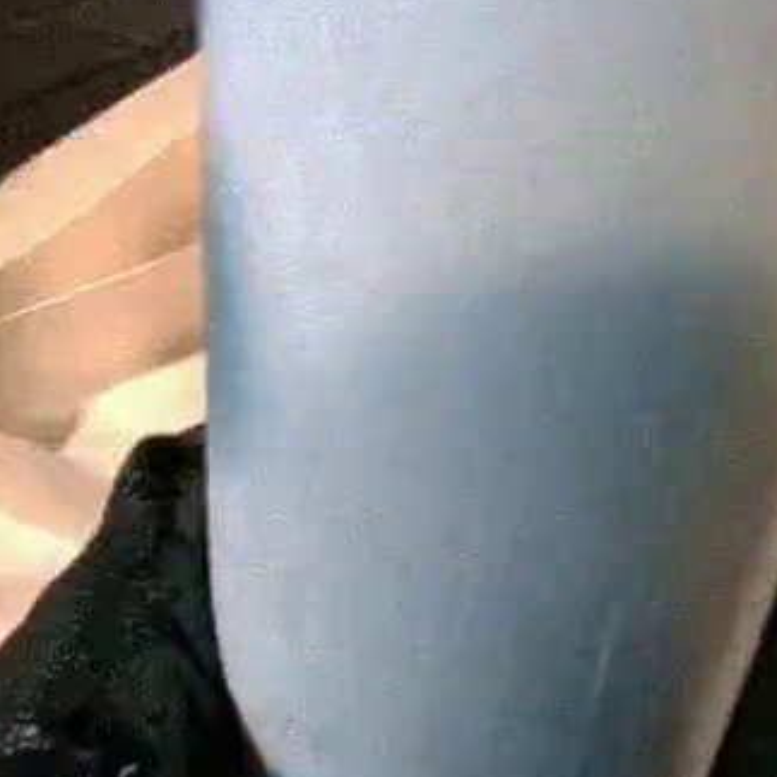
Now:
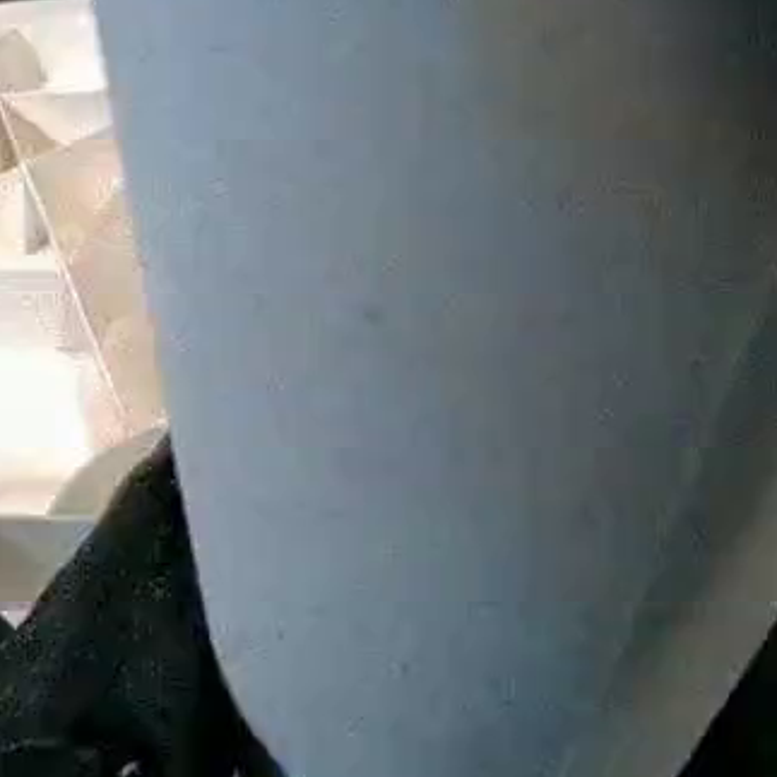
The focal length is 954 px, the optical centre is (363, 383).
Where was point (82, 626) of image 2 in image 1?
on the gripper
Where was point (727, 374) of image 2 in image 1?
moved
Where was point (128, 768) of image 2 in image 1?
on the gripper
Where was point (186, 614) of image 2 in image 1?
on the gripper
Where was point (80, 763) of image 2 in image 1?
on the gripper
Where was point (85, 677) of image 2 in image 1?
on the gripper
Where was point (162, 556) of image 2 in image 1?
on the gripper
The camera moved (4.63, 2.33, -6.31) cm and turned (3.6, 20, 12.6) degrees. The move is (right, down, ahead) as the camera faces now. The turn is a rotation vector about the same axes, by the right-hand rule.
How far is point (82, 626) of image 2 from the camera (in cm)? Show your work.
In image 1: it moves with the camera, so can't triangulate
Depth ≈ 7.2 cm
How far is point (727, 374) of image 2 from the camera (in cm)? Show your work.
In image 1: it moved, so can't triangulate
Depth ≈ 4.7 cm
